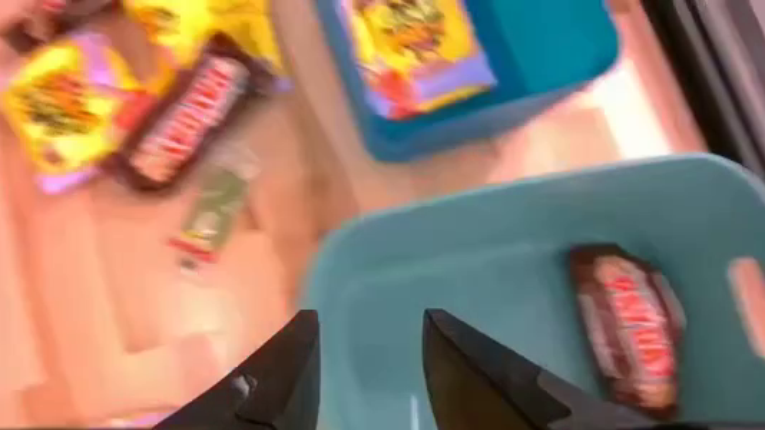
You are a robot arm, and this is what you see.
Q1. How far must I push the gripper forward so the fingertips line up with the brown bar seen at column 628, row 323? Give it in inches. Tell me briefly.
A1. About 4.4 inches, forward only.

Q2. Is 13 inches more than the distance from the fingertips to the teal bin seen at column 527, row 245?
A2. yes

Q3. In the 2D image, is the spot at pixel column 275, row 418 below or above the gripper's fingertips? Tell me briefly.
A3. In the 2D image, the spot at pixel column 275, row 418 is below the gripper's fingertips.

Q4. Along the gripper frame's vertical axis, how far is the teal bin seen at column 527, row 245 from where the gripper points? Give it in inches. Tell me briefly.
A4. It's 1.2 inches down in the gripper's frame.

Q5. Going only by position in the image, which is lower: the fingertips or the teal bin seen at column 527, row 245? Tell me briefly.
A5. The fingertips are lower in the image.

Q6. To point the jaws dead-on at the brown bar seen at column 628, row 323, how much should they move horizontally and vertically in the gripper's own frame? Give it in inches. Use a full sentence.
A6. It's 5.3 inches to the right and 2.3 inches down in the gripper's frame.

